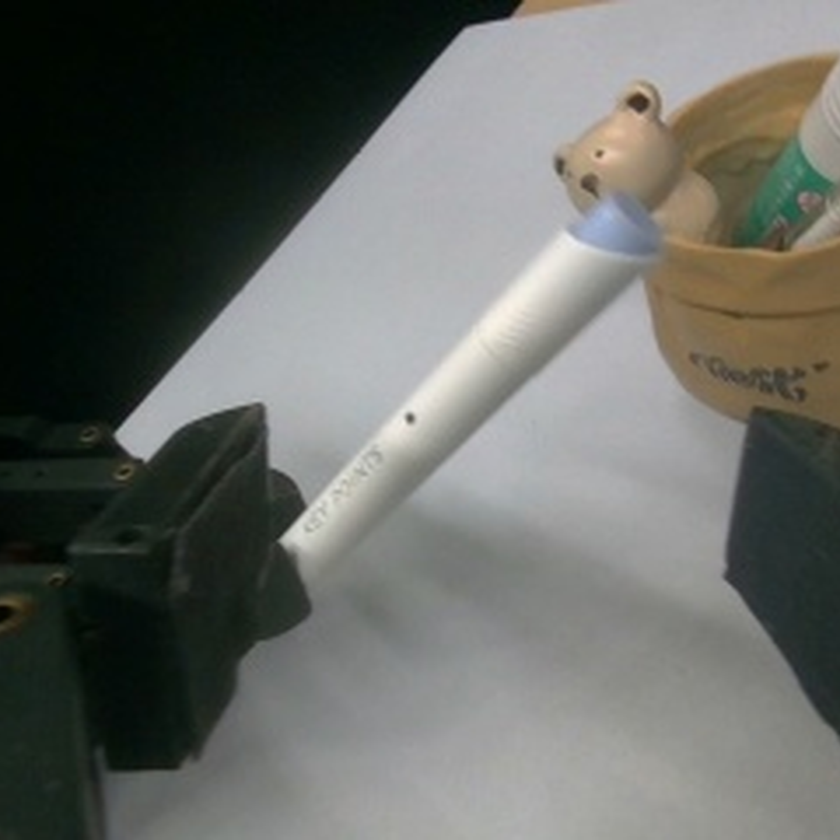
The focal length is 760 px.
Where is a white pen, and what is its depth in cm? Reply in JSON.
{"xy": [474, 376], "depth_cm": 11.4}
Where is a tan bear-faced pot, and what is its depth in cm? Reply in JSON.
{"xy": [820, 330], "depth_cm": 17.2}
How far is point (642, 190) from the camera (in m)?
0.174
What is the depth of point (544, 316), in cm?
10.5
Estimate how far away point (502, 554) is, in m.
0.252
